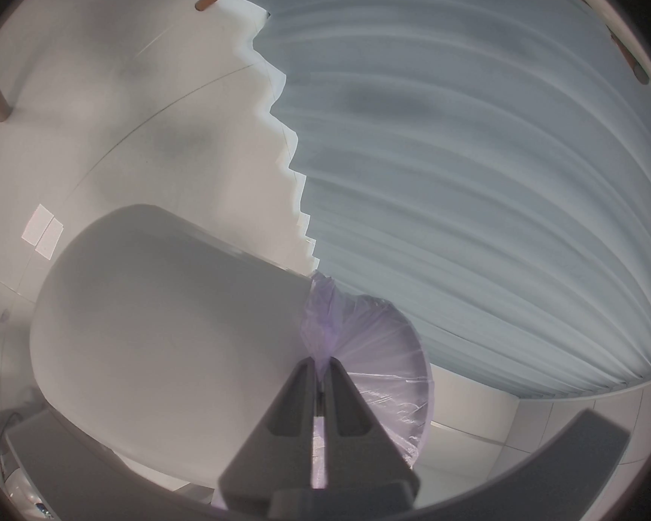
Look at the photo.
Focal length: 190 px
estimated depth of point (474, 291) (millimeters): 695
point (459, 276)-point (376, 119) closer to camera: point (376, 119)
extra depth of point (336, 196) over point (406, 144) (millimeters): 349
point (376, 246) z distance from camera (millimeters): 837
estimated depth of point (451, 284) (millimeters): 750
